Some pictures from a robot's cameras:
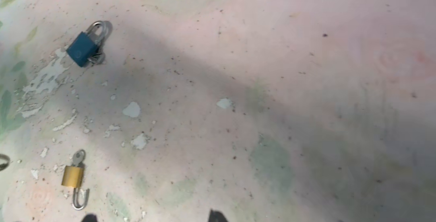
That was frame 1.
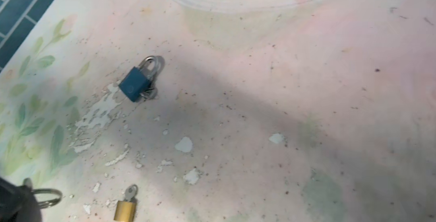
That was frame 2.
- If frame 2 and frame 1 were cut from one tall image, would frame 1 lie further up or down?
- down
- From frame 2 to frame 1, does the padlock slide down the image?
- no
